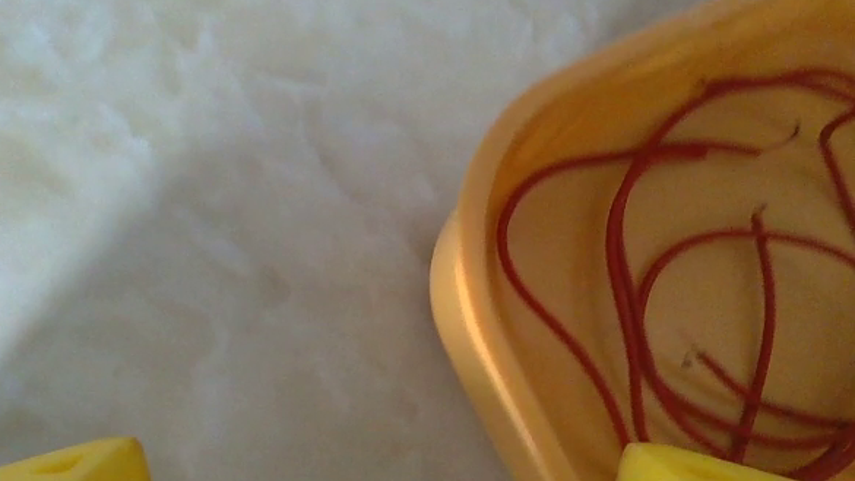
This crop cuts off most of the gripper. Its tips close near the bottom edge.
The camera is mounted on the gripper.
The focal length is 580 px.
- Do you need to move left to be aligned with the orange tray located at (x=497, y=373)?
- No.
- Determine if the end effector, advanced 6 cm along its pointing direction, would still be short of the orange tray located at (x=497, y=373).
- No.
